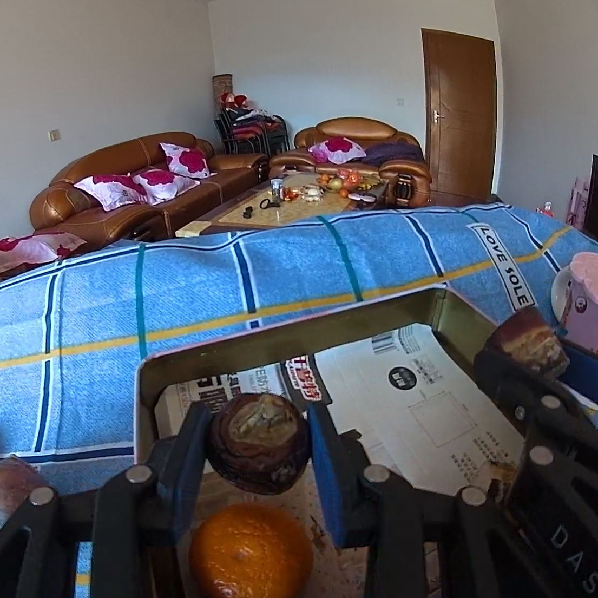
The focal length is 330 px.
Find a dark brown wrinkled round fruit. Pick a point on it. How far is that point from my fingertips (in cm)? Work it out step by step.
Where the fingertips would meet: at (257, 414), depth ≈ 13.1 cm
Dark brown wrinkled round fruit: at (256, 445), depth ≈ 9.7 cm
Forward = object depth - fingertip depth = 9.7 - 13.1 = -3.4 cm
Right of the fingertips ≈ 0.0 cm
Down from the fingertips ≈ 0.1 cm
Distance = √(forward² + right² + down²) = √((-3.4)² + 0.0² + 0.1²) = 3.4 cm
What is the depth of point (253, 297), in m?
0.224
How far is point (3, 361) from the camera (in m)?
0.205
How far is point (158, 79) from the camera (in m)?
2.586
